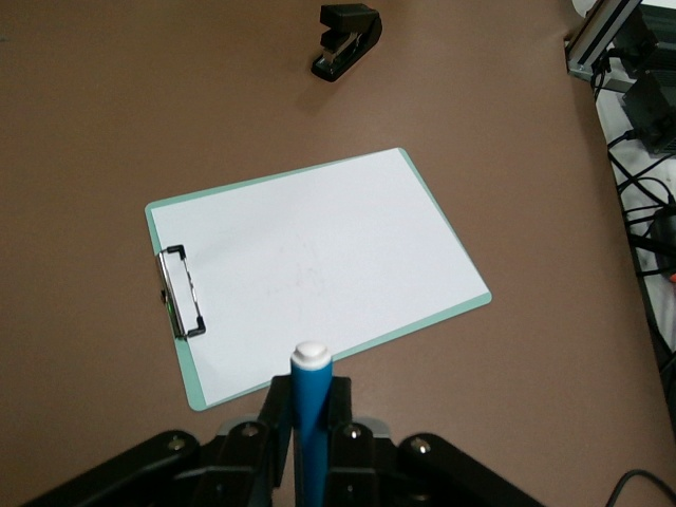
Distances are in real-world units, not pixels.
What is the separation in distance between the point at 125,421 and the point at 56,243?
0.190 m

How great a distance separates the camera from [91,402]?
32.9 centimetres

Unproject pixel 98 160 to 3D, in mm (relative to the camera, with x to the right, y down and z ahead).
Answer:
(-267, -105, 447)

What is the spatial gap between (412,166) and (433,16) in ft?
1.128

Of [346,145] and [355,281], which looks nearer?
[355,281]

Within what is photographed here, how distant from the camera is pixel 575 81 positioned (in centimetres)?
63.9

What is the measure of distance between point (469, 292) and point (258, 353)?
0.222 m

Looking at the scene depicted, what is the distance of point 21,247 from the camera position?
0.386m

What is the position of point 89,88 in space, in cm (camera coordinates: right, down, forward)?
(-30.9, -20.6, 49.8)

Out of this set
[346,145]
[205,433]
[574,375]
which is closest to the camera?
[205,433]

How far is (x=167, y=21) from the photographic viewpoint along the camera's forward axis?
22.86 inches

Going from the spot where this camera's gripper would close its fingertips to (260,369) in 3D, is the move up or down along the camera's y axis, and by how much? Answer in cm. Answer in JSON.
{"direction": "down", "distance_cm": 4.0}

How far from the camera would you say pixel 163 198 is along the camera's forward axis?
43.3cm

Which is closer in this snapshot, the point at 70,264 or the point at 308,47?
the point at 70,264

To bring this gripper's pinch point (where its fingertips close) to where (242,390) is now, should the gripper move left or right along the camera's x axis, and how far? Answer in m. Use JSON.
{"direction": "left", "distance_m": 0.073}

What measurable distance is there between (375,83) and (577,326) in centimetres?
40.1

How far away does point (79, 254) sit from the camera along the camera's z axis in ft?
1.282

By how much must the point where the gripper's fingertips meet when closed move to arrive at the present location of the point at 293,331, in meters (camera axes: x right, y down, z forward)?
(-0.033, 0.011, 0.216)

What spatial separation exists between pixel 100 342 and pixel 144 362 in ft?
0.142

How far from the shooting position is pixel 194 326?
364 mm

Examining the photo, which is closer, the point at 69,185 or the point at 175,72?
the point at 69,185

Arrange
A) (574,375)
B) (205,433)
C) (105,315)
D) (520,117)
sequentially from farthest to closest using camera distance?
(520,117)
(574,375)
(105,315)
(205,433)

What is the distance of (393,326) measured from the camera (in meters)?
0.395

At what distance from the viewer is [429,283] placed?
16.68 inches

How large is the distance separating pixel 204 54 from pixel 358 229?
0.342m

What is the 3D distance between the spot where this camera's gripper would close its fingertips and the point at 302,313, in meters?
0.226

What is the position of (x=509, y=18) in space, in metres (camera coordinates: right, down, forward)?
(0.294, -0.413, 0.705)
